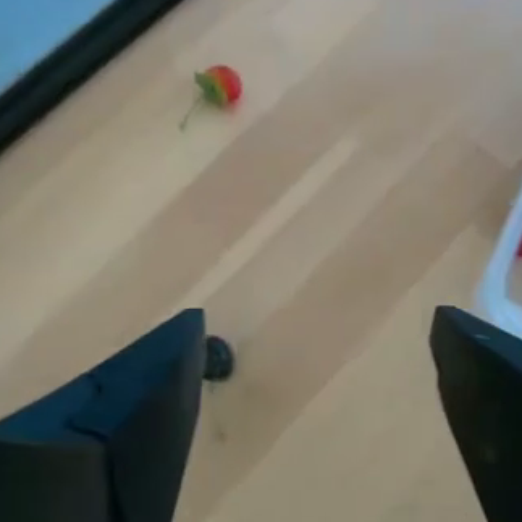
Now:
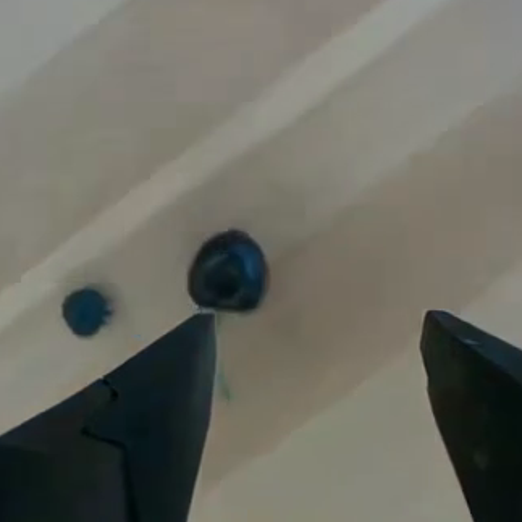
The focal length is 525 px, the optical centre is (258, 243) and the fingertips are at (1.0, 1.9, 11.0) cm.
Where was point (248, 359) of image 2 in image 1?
[226, 417]
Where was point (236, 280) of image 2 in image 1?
[215, 361]
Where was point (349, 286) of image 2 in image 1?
[282, 360]
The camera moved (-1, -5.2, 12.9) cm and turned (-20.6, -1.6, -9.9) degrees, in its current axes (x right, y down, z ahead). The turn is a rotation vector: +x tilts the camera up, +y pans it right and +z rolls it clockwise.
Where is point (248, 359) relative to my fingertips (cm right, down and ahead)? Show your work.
In image 1: (226, 417)
Lens distortion: small
Without the rotation = (226, 417) rotated by (20.6, 1.6, 9.9) degrees = (230, 217)
Parallax in y = 217 - 359 = -142 px
Pixels from centre = 217 - 243 = -26 px
Depth = (focal length × move down - pixels from centre × move ahead) / parallax = (525 × (-5.2) - (-26) × 12.9) / (-142) = (-2730 - (-335.4)) / (-142) = -2394.6 / (-142) = 16.9 cm
Right of the camera = (x - centre x) × depth / focal length = (248 - 258) × 16.9 / 525 = -0.3 cm
Down from the camera = (y - centre y) × depth / focal length = (359 - 243) × 16.9 / 525 = 3.7 cm
Offset = (right, down, depth) - fingertips = (-0.3, 3.7, 16.9) - (1.0, 1.9, 11.0) = (-1.3, 1.8, 5.9) cm
Is that point where the fingertips would close? no
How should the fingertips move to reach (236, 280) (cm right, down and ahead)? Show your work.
In image 1: (215, 361)
Lens distortion: small
Without the rotation = (215, 361) rotated by (20.6, 1.6, 9.9) degrees = (227, 163)
Parallax in y = 163 - 280 = -117 px
Pixels from centre = 163 - 243 = -80 px
Depth = (focal length × move down - pixels from centre × move ahead) / parallax = (525 × (-5.2) - (-80) × 12.9) / (-117) = (-2730 - (-1032)) / (-117) = -1698 / (-117) = 14.5 cm
Right of the camera = (x - centre x) × depth / focal length = (236 - 258) × 14.5 / 525 = -0.6 cm
Down from the camera = (y - centre y) × depth / focal length = (280 - 243) × 14.5 / 525 = 1.0 cm
Offset = (right, down, depth) - fingertips = (-0.6, 1.0, 14.5) - (1.0, 1.9, 11.0) = (-1.6, -0.9, 3.5) cm
Is that point where the fingertips would close? no
